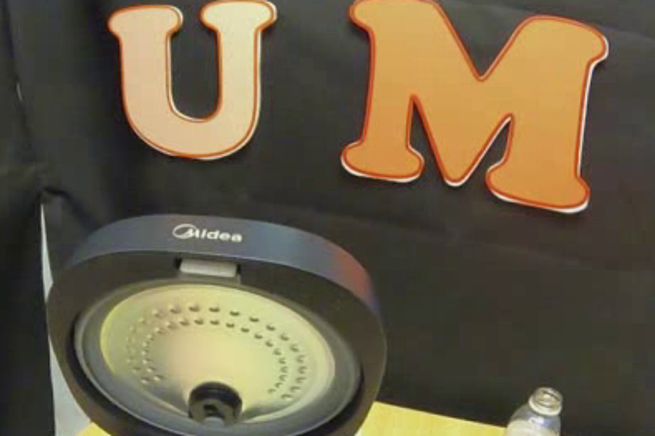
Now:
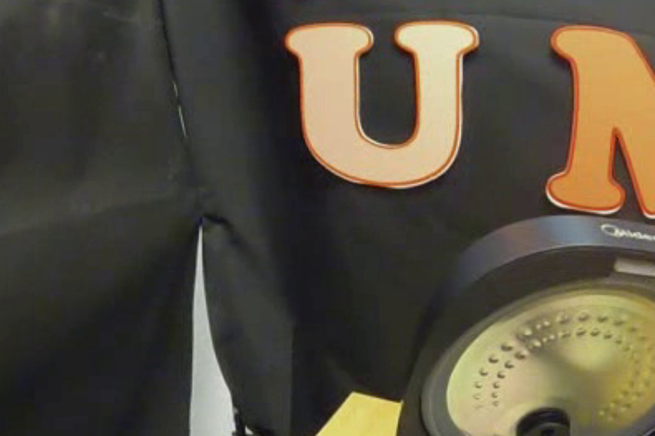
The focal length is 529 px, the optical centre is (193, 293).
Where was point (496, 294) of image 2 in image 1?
[85, 289]
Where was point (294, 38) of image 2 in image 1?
[115, 21]
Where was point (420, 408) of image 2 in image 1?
[88, 381]
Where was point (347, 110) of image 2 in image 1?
[160, 87]
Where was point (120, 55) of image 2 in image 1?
out of view
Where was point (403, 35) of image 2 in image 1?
[208, 14]
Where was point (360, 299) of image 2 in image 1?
hidden
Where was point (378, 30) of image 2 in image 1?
[187, 10]
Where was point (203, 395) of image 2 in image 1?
hidden
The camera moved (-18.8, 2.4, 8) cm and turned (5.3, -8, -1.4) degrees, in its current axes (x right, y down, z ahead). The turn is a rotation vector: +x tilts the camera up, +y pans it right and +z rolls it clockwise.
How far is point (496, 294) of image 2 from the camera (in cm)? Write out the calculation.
In image 1: (85, 289)
Lens distortion: too large to triangulate
Estimated depth ≈ 25.7 cm
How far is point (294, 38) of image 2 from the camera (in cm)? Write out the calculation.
In image 1: (115, 21)
Lens distortion: too large to triangulate
Estimated depth ≈ 86.2 cm
